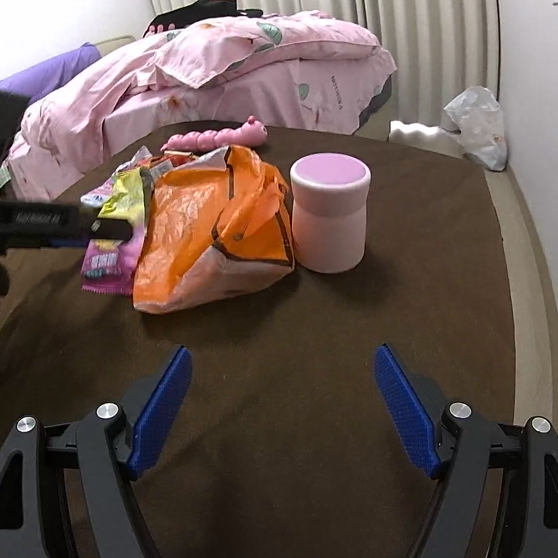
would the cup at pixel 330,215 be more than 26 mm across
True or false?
true
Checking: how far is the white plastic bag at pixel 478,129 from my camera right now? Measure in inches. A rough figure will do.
48 in
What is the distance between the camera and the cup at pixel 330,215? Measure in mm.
177 mm
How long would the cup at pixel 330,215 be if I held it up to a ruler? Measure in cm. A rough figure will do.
8 cm
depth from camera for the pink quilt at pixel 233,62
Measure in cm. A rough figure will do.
38 cm
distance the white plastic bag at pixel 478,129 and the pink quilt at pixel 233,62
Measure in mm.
1425 mm
